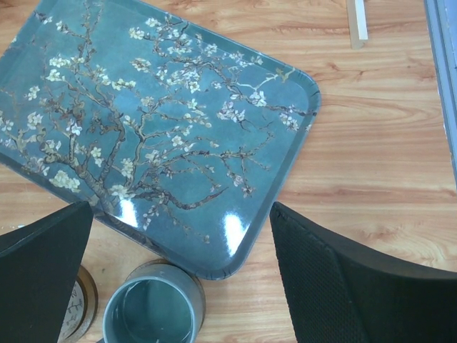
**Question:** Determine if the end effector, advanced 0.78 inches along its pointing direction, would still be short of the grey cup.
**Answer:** Yes

